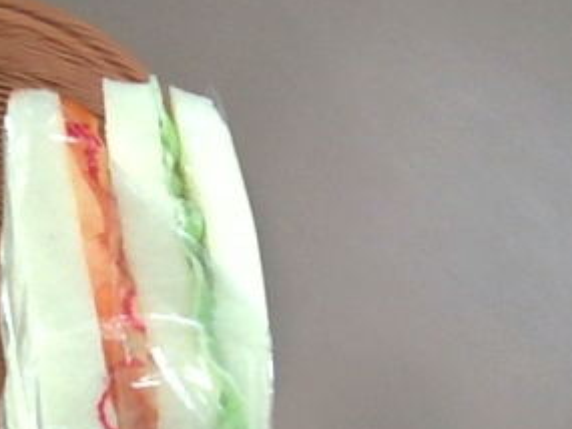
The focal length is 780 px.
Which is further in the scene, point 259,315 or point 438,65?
point 438,65

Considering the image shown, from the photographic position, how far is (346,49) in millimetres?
454

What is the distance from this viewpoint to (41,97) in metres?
0.16

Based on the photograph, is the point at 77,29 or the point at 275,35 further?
the point at 275,35

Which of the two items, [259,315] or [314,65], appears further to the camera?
[314,65]

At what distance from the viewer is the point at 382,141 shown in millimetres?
460

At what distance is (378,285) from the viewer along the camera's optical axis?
46.8 cm

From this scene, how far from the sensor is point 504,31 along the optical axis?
455 mm

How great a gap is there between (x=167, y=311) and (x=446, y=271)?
357mm

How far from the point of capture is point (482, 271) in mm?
469

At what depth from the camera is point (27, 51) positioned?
41.9 centimetres

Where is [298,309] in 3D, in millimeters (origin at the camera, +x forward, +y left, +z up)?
(469, -7, -58)

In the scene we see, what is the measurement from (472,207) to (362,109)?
0.09 metres

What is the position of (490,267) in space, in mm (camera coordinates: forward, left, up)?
(469, -122, -32)

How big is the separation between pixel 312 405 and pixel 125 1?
0.26m

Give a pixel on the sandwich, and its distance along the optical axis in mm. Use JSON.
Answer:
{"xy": [131, 401], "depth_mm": 122}

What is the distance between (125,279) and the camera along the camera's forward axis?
133 mm

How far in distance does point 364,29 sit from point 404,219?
0.11 meters
